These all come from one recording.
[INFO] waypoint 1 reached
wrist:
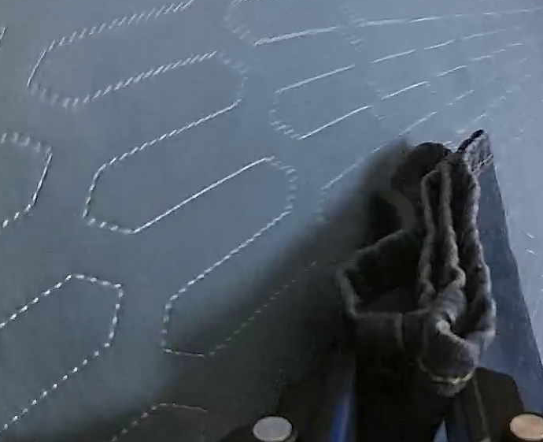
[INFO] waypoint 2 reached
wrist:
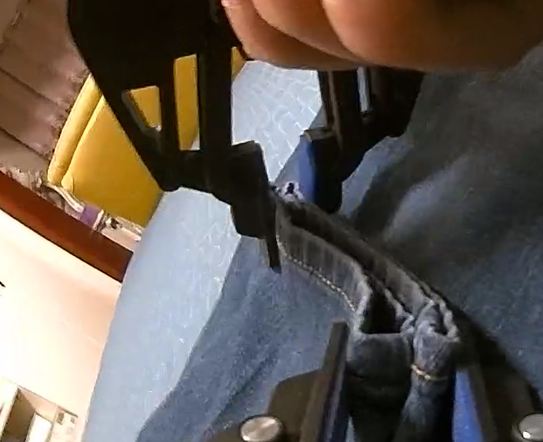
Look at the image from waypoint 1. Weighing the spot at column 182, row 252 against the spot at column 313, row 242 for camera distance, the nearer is the spot at column 182, row 252.
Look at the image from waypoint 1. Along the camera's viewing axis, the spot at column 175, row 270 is 12.9 cm out.
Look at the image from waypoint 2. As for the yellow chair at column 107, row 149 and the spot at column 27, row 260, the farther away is the spot at column 27, row 260.
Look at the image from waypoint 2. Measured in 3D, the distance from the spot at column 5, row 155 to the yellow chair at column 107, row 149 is 267.4 cm.
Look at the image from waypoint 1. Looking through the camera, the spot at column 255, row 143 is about 15.8 cm away.
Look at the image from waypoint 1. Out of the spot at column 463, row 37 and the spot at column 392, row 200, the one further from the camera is the spot at column 463, row 37.
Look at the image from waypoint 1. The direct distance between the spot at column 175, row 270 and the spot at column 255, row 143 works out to 5.3 cm.
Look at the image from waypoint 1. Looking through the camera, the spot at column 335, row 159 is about 18.8 cm away.
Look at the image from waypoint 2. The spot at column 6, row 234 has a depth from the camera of 246.6 cm.
